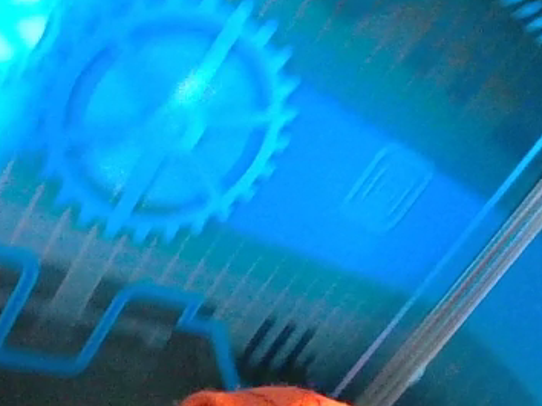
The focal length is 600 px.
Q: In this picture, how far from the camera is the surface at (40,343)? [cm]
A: 69.9 cm
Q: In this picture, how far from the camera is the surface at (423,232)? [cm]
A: 89.9 cm
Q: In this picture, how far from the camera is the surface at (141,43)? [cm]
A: 57.0 cm
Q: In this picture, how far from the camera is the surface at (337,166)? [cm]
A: 75.9 cm
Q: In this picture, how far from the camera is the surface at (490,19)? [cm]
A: 73.7 cm
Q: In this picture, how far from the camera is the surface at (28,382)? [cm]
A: 72.0 cm
